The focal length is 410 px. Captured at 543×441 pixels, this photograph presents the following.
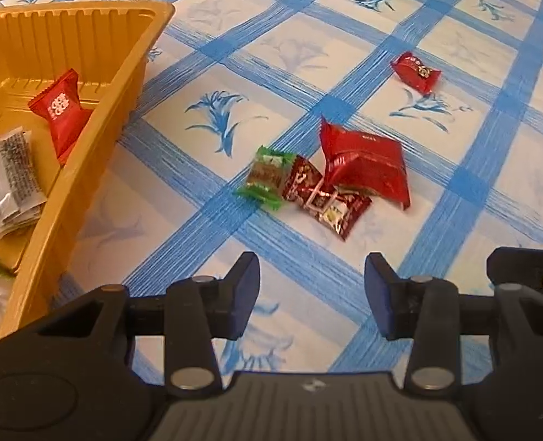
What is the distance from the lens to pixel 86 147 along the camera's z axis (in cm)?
19.0

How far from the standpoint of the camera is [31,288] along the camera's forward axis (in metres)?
0.153

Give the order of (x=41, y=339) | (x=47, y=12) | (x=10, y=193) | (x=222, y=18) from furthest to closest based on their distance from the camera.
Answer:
(x=222, y=18)
(x=47, y=12)
(x=10, y=193)
(x=41, y=339)

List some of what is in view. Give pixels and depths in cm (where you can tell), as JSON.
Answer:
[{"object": "small red candy", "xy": [415, 71], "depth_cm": 30.0}, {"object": "orange tray", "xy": [115, 120]}, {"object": "dark red candy", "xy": [324, 198], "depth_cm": 23.9}, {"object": "green candy", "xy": [265, 178], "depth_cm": 24.5}, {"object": "red packet", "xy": [368, 165], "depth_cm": 23.4}]

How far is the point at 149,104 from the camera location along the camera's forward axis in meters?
0.297

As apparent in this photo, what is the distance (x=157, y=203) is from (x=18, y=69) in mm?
210

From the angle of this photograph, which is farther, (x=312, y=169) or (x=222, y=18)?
(x=222, y=18)

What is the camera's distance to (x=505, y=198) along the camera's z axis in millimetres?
251

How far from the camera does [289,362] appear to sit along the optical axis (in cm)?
20.2

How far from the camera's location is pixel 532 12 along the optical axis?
0.392 m

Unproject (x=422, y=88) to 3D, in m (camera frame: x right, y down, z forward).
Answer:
(0.121, -0.105, 0.301)

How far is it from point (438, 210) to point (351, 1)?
25.2cm

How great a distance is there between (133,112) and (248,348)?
19.3 cm

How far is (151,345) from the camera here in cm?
20.4

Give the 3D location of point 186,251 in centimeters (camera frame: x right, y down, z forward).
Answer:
(-4.9, 1.8, 23.5)

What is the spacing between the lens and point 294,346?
0.677ft

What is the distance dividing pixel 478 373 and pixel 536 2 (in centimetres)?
49.8

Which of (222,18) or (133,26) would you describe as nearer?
(133,26)
